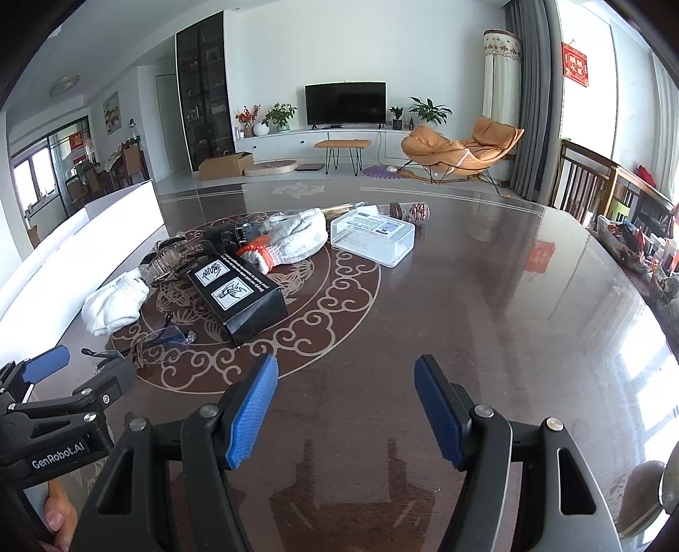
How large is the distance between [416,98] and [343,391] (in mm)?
2883

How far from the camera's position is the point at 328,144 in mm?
2127

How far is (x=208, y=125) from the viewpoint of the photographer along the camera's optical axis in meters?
2.485

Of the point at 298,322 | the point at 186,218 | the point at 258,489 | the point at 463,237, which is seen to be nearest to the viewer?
the point at 258,489

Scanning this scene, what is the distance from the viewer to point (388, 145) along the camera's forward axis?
232.9 centimetres

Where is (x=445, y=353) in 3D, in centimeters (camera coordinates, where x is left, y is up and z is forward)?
(-8.2, -5.0, 19.4)

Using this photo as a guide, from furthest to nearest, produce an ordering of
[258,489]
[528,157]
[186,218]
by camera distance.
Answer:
[528,157] → [186,218] → [258,489]

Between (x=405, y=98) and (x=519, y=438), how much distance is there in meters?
2.927

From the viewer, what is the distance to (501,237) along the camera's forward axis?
0.336 metres

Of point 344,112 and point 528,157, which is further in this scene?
point 344,112

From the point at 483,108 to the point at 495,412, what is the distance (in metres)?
2.841

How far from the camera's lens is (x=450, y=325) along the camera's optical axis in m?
0.215

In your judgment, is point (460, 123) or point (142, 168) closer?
point (460, 123)

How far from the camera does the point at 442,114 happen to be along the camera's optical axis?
6.787ft

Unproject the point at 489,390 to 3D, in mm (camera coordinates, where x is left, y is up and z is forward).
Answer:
(-110, -74, 163)

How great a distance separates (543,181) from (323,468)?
8.470 feet

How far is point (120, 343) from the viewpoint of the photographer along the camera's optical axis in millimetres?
204

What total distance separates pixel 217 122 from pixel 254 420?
3.528m

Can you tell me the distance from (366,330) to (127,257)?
1.418 ft

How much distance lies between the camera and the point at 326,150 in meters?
2.350

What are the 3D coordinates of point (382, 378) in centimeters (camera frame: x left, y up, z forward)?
(-2.9, -6.4, 18.1)

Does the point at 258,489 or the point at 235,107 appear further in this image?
the point at 235,107

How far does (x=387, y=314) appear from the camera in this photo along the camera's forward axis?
0.758 feet
